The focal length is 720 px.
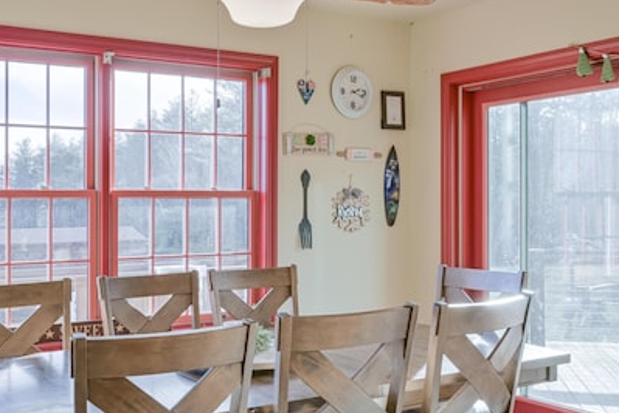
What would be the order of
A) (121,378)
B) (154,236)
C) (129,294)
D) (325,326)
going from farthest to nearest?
(154,236)
(129,294)
(325,326)
(121,378)

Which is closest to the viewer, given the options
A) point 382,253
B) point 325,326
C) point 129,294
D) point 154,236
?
point 325,326

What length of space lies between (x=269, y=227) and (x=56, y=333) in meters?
1.34

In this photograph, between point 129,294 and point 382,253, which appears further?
point 382,253

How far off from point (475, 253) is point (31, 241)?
2603 mm

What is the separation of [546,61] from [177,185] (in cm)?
207

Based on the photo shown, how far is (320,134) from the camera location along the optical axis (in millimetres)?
4333

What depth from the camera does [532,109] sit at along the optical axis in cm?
422

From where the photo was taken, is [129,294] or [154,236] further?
[154,236]

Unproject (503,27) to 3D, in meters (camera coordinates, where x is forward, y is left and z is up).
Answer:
(4.17, -1.07, 0.99)

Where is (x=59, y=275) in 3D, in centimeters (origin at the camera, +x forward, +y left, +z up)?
(353, 127, -35)

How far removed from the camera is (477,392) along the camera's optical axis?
2310 mm

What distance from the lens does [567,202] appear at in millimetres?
4038

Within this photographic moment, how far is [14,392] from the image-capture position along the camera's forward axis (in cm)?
205

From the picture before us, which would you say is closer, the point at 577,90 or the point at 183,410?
the point at 183,410

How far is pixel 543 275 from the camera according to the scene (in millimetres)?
4156

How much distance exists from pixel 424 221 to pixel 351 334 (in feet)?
9.17

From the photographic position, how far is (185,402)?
1.71m

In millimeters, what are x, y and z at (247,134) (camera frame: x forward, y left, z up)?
(4202, 365, 421)

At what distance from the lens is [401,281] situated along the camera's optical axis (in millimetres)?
4704

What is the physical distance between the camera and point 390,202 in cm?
464

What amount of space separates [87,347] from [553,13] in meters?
3.27

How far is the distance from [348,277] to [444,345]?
2.33 metres
